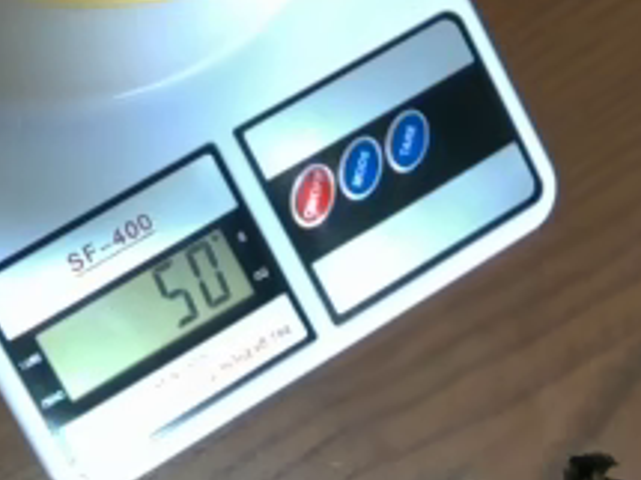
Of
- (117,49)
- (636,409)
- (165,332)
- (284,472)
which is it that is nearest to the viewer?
(117,49)

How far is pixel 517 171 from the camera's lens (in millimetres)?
267

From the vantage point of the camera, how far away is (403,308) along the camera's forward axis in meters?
0.26

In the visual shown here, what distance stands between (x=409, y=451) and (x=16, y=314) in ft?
0.37

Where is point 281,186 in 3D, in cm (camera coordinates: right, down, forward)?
(-1.1, -1.3, 24.2)

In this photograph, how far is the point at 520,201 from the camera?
10.54 inches

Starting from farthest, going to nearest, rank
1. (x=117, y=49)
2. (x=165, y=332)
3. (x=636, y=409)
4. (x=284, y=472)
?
(x=636, y=409), (x=284, y=472), (x=165, y=332), (x=117, y=49)

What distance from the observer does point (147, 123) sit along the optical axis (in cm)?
22.9

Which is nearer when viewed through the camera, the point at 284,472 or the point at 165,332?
the point at 165,332

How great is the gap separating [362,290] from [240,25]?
0.07 meters

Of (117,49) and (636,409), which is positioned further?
(636,409)

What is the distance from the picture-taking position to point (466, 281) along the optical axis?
10.96 inches

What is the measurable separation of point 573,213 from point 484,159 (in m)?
0.04

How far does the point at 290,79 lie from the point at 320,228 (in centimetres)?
3.8

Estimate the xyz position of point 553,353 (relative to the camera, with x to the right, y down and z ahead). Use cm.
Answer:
(6.1, 3.1, 28.5)

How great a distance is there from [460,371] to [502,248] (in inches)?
1.40

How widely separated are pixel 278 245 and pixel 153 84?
5.3cm

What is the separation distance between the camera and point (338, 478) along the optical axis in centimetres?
26.3

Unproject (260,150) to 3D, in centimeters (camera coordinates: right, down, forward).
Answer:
(-1.5, -2.2, 24.0)

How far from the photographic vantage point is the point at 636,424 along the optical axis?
29.1 cm

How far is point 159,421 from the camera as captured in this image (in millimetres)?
232

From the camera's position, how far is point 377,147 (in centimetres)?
25.2
